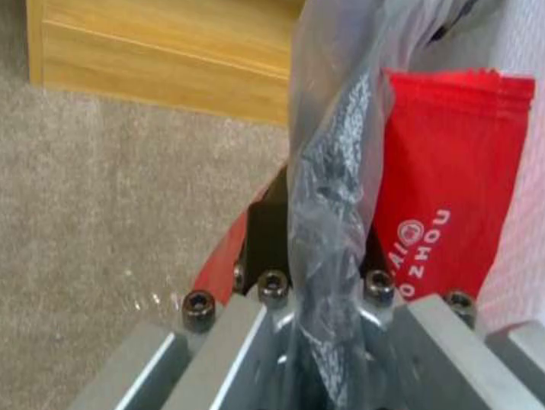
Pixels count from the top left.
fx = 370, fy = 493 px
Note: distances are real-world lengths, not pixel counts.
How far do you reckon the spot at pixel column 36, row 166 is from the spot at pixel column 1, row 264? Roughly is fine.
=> around 0.11 meters
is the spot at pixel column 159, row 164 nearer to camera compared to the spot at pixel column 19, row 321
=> no
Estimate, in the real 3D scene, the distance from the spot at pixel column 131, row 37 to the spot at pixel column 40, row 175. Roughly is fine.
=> around 0.19 meters
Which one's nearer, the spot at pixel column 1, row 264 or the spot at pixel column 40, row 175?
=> the spot at pixel column 1, row 264
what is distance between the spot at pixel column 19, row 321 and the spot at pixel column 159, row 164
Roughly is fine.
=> around 0.25 meters
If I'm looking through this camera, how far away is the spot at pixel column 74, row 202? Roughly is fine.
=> around 0.49 meters
